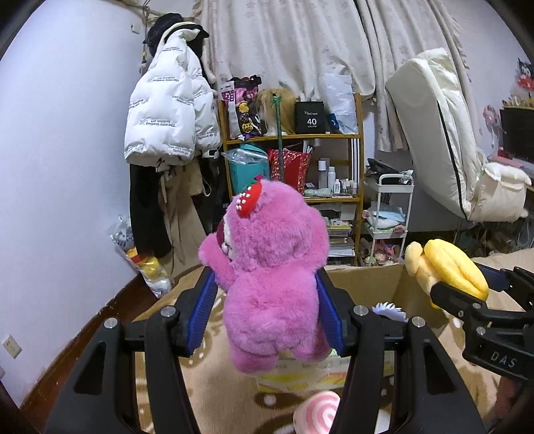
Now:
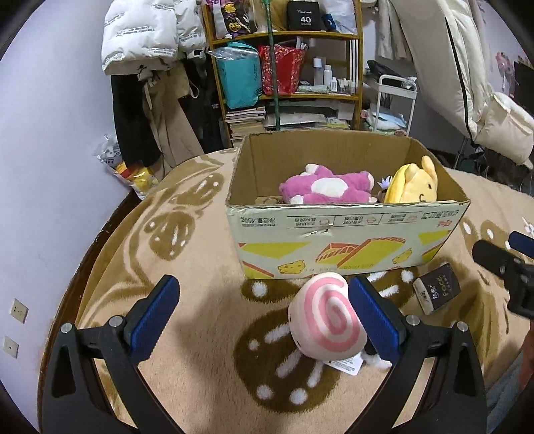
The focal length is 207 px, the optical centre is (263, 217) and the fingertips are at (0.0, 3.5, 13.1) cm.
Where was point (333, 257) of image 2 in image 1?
[330, 380]
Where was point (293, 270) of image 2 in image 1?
[298, 388]
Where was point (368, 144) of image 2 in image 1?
[365, 276]
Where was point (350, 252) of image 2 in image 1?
[343, 375]
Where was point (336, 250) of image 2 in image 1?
[332, 376]
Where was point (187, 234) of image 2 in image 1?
[204, 348]
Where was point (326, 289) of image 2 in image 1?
[323, 403]
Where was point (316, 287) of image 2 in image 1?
[316, 401]
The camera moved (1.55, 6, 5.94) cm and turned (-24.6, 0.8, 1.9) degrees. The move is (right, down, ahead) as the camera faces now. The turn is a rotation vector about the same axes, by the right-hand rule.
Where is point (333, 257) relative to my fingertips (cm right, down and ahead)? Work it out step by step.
In image 1: (330, 380)
Lens distortion: too large to triangulate
Estimated depth ≈ 18.2 cm
Right of the camera ≈ 6.6 cm
Down from the camera ≈ 3.7 cm
Offset = (right, down, depth) - fingertips = (6.6, 3.7, 18.2) - (0.0, 3.5, 13.1) = (6.6, 0.2, 5.1) cm
Is that point where the fingertips would close? no
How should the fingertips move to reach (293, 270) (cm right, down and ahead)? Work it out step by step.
In image 1: (298, 388)
Lens distortion: too large to triangulate
Estimated depth ≈ 20.1 cm
Right of the camera ≈ 3.0 cm
Down from the camera ≈ 5.3 cm
Offset = (right, down, depth) - fingertips = (3.0, 5.3, 20.1) - (0.0, 3.5, 13.1) = (3.0, 1.8, 7.0) cm
Is that point where the fingertips would close? no
